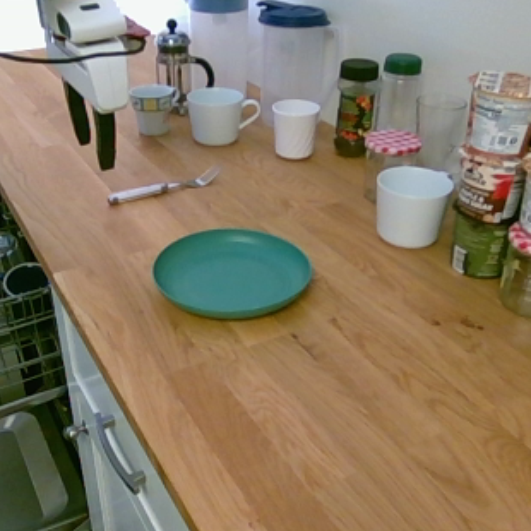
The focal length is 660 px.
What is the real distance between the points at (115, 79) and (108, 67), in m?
0.015
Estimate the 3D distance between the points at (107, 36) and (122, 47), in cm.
2.1
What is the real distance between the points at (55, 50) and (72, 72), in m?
0.064
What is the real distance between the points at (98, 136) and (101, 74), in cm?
10.3
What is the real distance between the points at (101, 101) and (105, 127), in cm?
6.7
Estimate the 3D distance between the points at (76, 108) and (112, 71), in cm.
16.5
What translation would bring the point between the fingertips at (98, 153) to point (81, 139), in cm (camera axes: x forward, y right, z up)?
2.1, -2.8, 2.3
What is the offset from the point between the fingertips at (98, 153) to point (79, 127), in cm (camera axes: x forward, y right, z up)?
1.0, -2.8, 3.7
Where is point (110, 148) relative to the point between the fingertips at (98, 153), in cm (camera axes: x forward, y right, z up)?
-5.4, 2.6, -0.4
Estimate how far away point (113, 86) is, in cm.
74.8
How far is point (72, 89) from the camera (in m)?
0.871
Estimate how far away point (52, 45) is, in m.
0.854
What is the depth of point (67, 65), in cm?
82.0
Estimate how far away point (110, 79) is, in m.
0.742
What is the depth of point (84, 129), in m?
0.908
